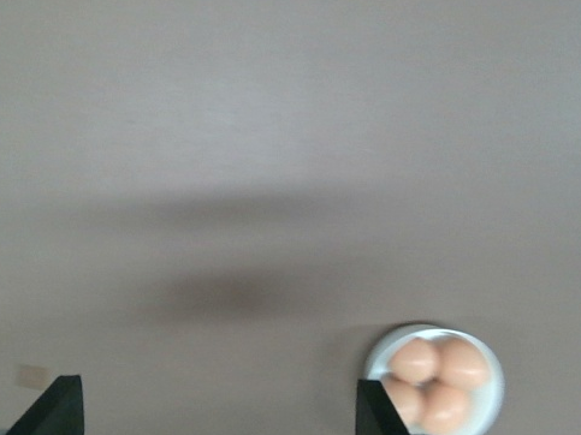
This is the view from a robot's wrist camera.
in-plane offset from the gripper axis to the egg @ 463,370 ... 19.7 centimeters right / 10.2 centimeters down
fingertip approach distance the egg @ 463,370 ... 23.2 centimeters
